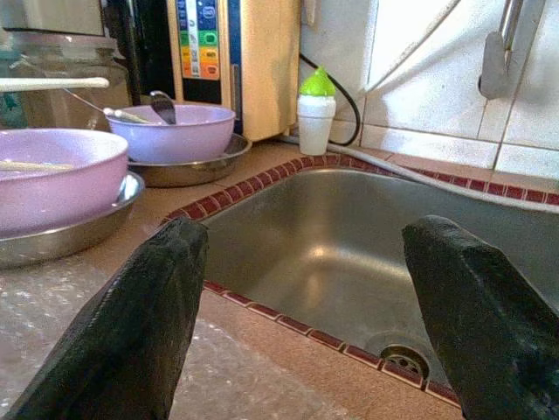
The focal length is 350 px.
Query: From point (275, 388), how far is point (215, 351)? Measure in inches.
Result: 1.4
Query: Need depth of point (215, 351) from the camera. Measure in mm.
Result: 164
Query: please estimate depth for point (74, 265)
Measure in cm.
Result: 22.7
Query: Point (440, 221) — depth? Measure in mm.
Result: 92
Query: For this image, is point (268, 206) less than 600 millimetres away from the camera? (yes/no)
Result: yes
